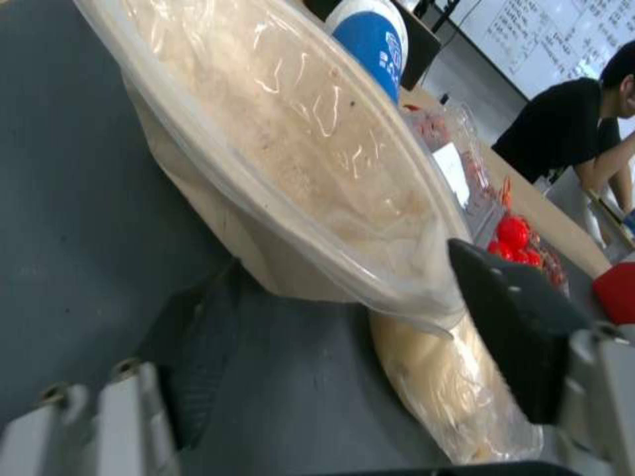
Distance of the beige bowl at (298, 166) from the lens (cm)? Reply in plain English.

Relative to the camera, the beige bowl at (298, 166) sits at a depth of 18.3 centimetres.

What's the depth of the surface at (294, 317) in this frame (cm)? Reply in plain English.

The camera is separated from the surface at (294, 317) by 15.8 centimetres.

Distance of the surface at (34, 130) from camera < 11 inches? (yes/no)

Yes.

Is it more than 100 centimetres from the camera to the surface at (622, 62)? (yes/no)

Yes.

